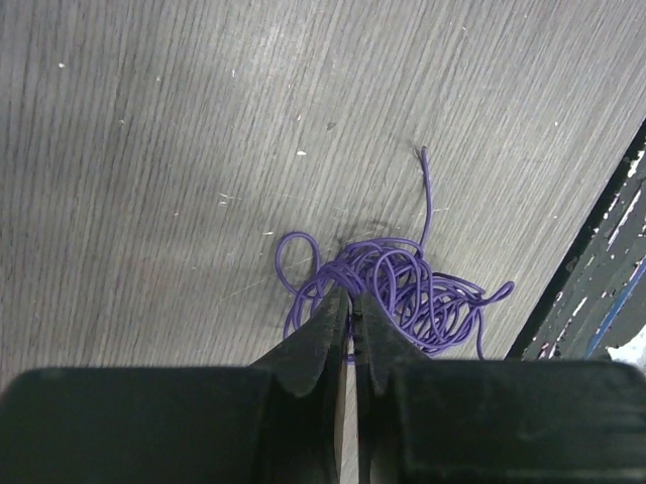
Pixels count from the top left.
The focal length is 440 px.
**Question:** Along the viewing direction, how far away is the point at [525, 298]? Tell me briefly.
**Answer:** About 25.0 cm from the camera.

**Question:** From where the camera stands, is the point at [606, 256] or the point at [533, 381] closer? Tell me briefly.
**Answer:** Looks like the point at [533, 381].

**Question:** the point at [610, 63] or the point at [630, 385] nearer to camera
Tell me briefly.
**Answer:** Pretty sure it's the point at [630, 385].

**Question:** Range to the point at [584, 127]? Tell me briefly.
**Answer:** Depth: 20.6 cm.

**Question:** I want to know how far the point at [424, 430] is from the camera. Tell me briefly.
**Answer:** Maybe 3.1 cm.

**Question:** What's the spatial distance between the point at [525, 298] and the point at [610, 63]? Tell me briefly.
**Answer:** 13.1 cm

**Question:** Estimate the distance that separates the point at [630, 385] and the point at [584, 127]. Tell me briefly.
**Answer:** Just about 21.5 cm.

